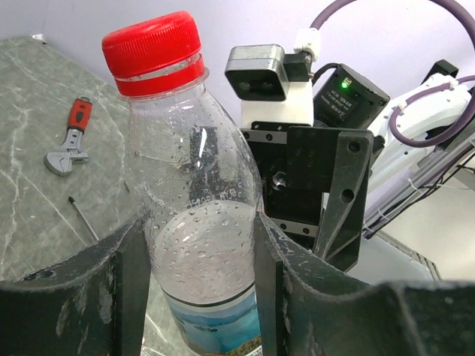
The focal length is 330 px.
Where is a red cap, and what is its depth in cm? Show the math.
Location: (149, 46)
Opposite edges: (110, 70), (200, 42)
Span in the image = √((200 − 110)² + (70 − 42)²) = 94 px
True span ≈ 3.2 cm
Distance = focal length × true span / span in the image = 330 × 3.2 / 94 = 11.2 cm
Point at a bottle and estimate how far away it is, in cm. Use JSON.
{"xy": [192, 168], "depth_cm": 12.2}
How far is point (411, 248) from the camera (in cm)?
97.7
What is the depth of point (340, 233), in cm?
22.8
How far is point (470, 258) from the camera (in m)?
0.952
